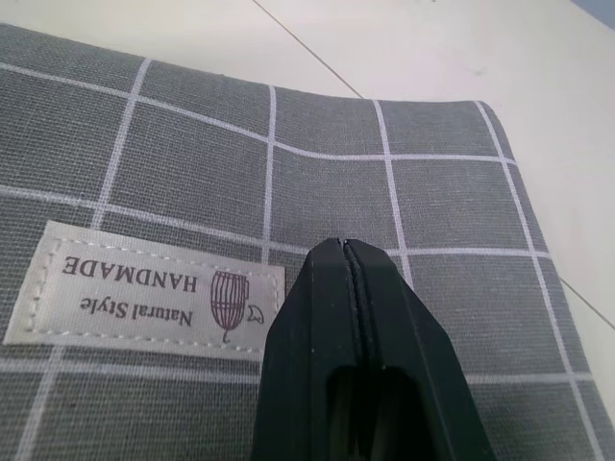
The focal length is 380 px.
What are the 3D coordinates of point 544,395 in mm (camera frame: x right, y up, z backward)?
(61, -41, -94)

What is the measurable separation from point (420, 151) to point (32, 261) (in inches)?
4.68

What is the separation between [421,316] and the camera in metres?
0.07

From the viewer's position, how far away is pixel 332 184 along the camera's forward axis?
0.402ft

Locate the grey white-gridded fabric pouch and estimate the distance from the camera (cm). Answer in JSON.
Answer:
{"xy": [404, 203], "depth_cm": 12.2}

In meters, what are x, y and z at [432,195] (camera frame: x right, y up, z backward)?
(0.043, 0.011, -0.124)

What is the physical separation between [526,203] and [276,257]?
8.7 cm

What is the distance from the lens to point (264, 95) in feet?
0.43

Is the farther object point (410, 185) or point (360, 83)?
point (360, 83)

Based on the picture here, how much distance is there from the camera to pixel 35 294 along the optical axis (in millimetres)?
80

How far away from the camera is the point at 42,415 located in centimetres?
7.2

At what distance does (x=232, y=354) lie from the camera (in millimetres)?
88

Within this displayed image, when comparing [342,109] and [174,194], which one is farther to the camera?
[342,109]

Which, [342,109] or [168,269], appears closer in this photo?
[168,269]

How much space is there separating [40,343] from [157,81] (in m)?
0.08

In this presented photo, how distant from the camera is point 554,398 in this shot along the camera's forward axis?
9.4 centimetres

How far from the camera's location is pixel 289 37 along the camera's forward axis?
201 millimetres
